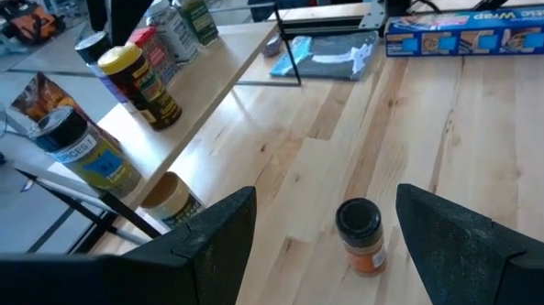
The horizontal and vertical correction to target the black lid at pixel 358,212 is 5 cm to the right and 11 cm down.
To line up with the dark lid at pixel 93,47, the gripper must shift left.
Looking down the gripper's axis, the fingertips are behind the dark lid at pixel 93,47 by 30 cm.
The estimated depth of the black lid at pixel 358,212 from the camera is 29 cm.
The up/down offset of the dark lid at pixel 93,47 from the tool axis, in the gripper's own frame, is 5 cm up.
